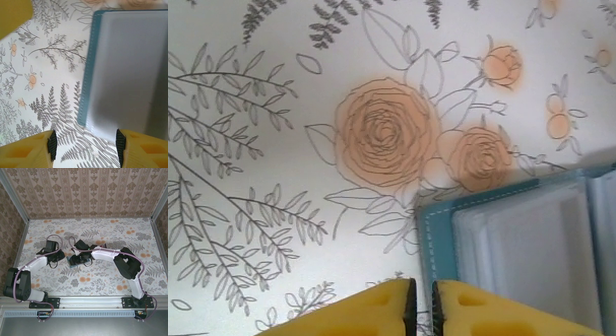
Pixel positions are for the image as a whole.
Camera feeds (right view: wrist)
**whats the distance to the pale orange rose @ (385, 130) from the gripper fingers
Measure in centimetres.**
7 centimetres.

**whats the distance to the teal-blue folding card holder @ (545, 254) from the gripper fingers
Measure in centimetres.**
8 centimetres.

